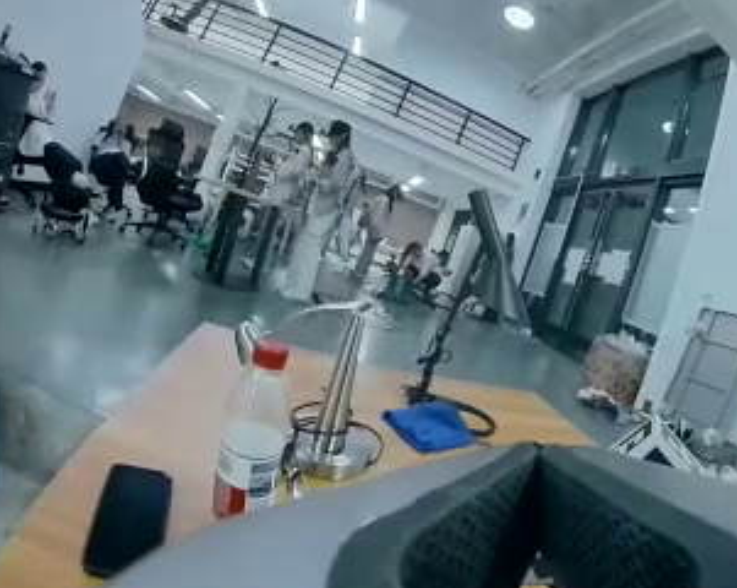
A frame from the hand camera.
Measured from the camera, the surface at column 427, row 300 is 4.72 m away.
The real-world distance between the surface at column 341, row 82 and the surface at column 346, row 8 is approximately 1.06 m.
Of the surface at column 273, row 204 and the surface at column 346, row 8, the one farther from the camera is the surface at column 346, row 8.
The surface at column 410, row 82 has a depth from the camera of 4.99 m.
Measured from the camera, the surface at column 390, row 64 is 4.97 m away.
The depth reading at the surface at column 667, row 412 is 2.24 m.
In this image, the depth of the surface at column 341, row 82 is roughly 5.08 m.
